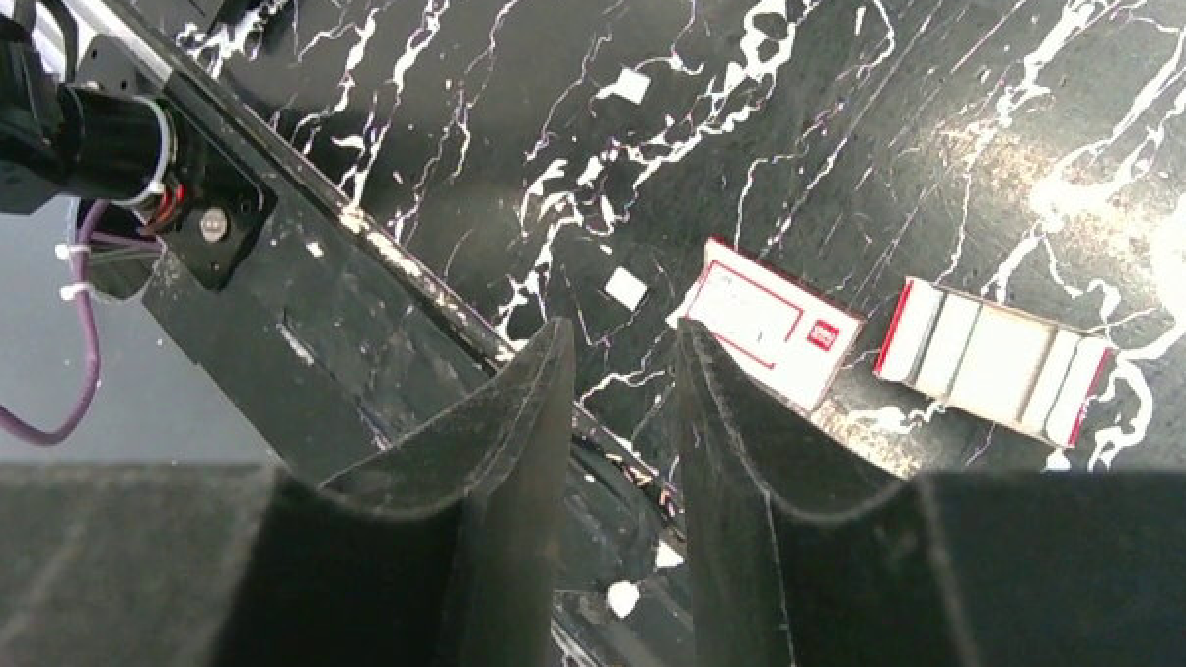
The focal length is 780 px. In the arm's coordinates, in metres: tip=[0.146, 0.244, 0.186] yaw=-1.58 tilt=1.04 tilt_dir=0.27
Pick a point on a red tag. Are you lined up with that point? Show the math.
Red tag: at (823, 336)
Spot straight below the gripper: (804, 331)
Offset right in the picture: about 0.007 m
Offset up in the picture: about -0.002 m
Picture right, in the arm's axes = (cos(yaw), sin(yaw)) = (cos(-1.58), sin(-1.58)) = (-0.009, -1.000)
Picture up, in the arm's axes = (-sin(yaw), cos(yaw)) = (1.000, -0.009)
Move = offset right * picture right + offset up * picture up = 0.007 * (-0.009, -1.000) + (-0.002) * (1.000, -0.009) = (-0.002, -0.007) m
Target = tip + move = (0.146, 0.244) + (-0.002, -0.007) = (0.144, 0.237) m
Length of the move = sqrt((-0.002)^2 + (-0.007)^2) = 0.007 m
Lined up (within 0.02 m)? 0.007 < 0.02, so yes
